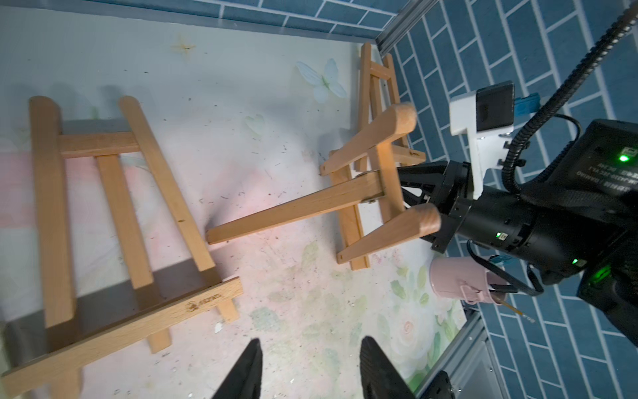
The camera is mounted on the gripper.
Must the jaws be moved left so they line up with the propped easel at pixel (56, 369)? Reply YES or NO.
YES
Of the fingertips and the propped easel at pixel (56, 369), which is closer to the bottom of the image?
The propped easel at pixel (56, 369)
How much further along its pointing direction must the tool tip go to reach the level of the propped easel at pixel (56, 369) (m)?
Approximately 0.054 m
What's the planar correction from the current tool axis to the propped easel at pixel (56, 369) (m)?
Left 0.224 m and down 0.113 m
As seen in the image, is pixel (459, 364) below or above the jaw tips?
Below
